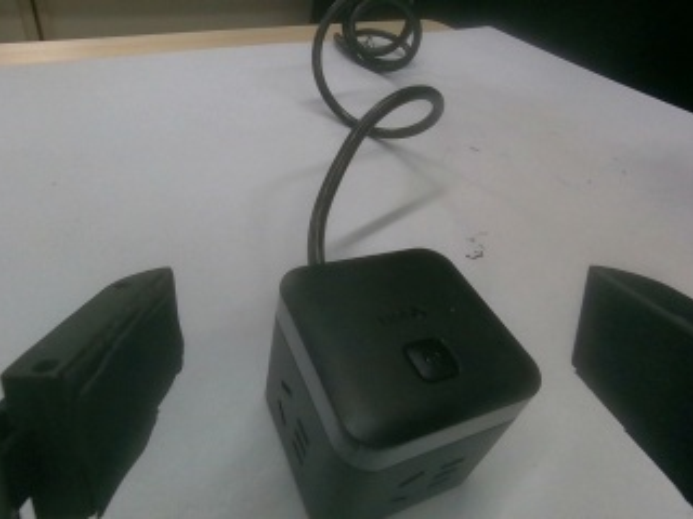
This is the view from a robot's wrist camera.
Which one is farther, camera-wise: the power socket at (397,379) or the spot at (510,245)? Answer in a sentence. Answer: The spot at (510,245) is the farther one.
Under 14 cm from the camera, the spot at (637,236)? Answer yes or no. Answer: No.
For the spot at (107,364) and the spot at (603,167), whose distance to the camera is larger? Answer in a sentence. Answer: It's the spot at (603,167).
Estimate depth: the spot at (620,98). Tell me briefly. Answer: Depth: 50.7 cm.
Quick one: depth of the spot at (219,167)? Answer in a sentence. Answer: I'd say 26.9 cm.
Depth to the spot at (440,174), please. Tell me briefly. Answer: Close to 31.2 cm.
